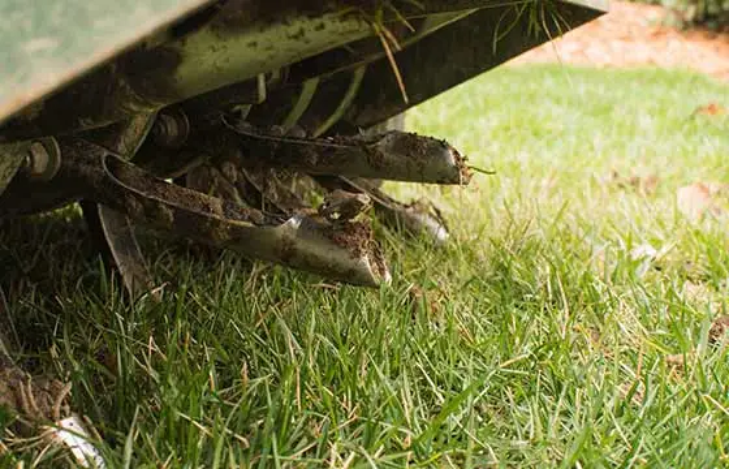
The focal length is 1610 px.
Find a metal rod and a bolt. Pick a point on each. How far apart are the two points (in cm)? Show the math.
Metal rod: pixel (224, 219), depth: about 80.4 cm
Bolt: pixel (43, 159), depth: about 80.5 cm
Offset across the image: about 9.5 cm
Depth offset = 80.5 - 80.4 = 0.1 cm
Distance = sqrt(offset across the image^2 + depth offset^2) = sqrt(9.5^2 + 0.1^2) = 9.5 cm
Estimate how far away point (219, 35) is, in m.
0.670
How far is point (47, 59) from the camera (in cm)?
59.5
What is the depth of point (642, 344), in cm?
87.3
